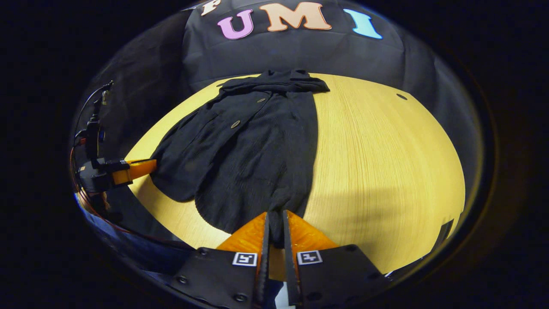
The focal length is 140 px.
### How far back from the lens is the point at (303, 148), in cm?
19.5

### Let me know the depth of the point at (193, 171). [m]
0.196

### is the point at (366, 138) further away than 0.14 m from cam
yes

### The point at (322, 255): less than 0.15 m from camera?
yes

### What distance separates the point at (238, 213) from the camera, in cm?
14.8

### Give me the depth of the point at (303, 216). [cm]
14.0

